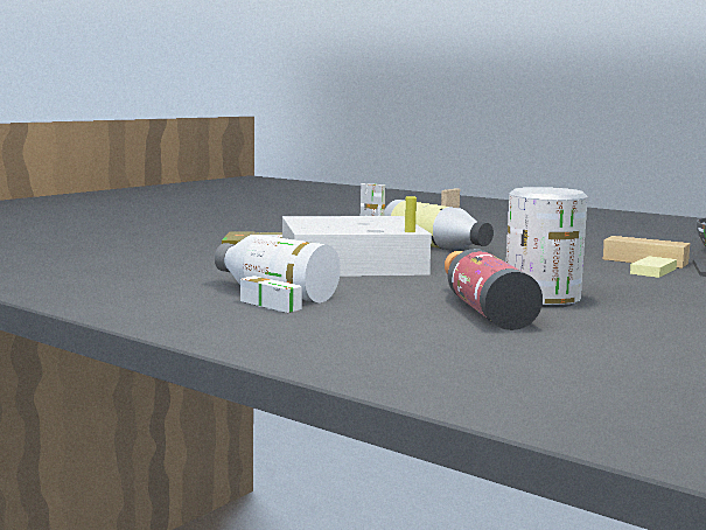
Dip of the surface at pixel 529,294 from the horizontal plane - 90°
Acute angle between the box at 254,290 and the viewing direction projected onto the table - 50°
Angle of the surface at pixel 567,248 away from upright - 0°
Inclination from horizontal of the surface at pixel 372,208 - 90°
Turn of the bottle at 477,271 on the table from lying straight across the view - 79°
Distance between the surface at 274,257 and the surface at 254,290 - 40 mm
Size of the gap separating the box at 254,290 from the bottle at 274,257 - 5 mm
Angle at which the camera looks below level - 11°
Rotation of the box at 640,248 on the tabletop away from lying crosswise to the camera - 30°
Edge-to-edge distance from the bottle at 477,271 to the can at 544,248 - 8 mm
